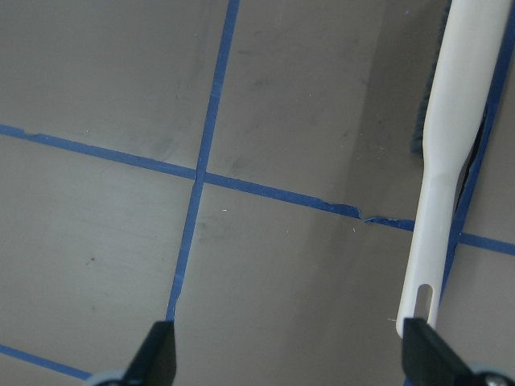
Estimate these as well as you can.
left or right the brush handle at pixel 476,22	right
the brush handle at pixel 476,22 up/down offset (gripper frame) (centimetres; positive means down)	-17
the brush handle at pixel 476,22 z-depth (centimetres)	26
